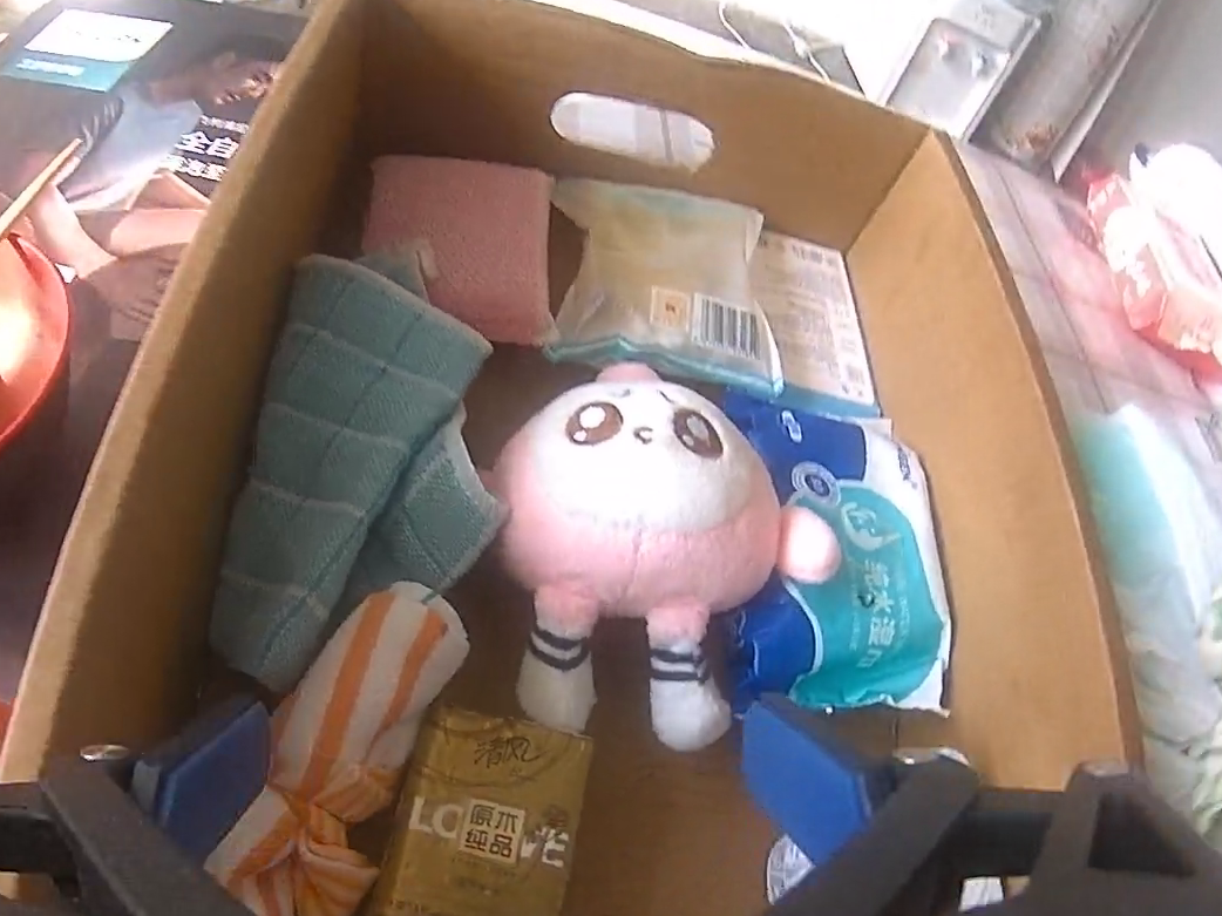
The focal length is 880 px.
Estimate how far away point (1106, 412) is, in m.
0.462
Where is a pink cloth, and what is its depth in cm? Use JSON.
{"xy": [456, 231], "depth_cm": 35.3}
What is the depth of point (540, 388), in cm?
34.5
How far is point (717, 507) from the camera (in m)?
0.258
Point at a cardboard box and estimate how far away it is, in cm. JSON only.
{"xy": [1016, 359], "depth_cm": 28.2}
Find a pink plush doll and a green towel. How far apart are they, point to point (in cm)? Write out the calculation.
Pink plush doll: at (650, 502), depth ≈ 25.5 cm
Green towel: at (333, 467), depth ≈ 26.9 cm
Gap across the image ≈ 9.6 cm
Depth gap = 26.9 - 25.5 = 1.4 cm
Distance = √(gap across the image² + depth gap²) = √(9.6² + 1.4²) = 9.7 cm
